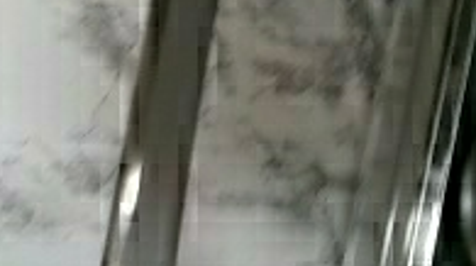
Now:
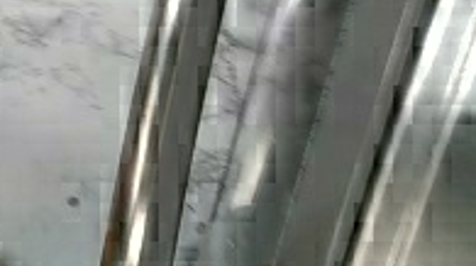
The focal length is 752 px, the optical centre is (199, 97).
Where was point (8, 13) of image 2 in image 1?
[62, 155]
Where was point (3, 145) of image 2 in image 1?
out of view
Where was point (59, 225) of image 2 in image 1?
out of view
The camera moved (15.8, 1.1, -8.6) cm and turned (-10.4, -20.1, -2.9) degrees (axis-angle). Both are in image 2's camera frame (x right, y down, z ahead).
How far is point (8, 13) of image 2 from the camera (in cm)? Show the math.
In image 1: (62, 155)
Lens distortion: small
Corrected for the turn = (62, 155) rotated by (10.4, 20.1, 2.9) degrees = (330, 16)
Disparity in x = 330 - 8 = 322 px
Pixels from centre = 330 - 199 = 131 px
Depth = (focal length · move right - pixels from centre · move ahead) / disparity = (752 · 15.8 - 131 · (-8.6)) / 322 = (11881.6 - (-1126.6)) / 322 = 13008.2 / 322 = 40.4 cm
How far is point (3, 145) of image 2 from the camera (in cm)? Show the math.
In image 1: out of view, so can't triangulate
Depth ≈ 41.8 cm
